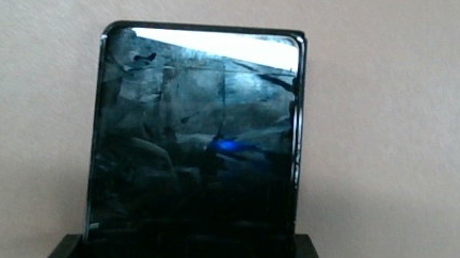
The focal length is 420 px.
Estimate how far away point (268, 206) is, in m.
0.132
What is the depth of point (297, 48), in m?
0.134
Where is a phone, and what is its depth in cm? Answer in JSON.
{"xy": [189, 236], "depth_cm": 13.2}
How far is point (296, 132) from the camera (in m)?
0.133
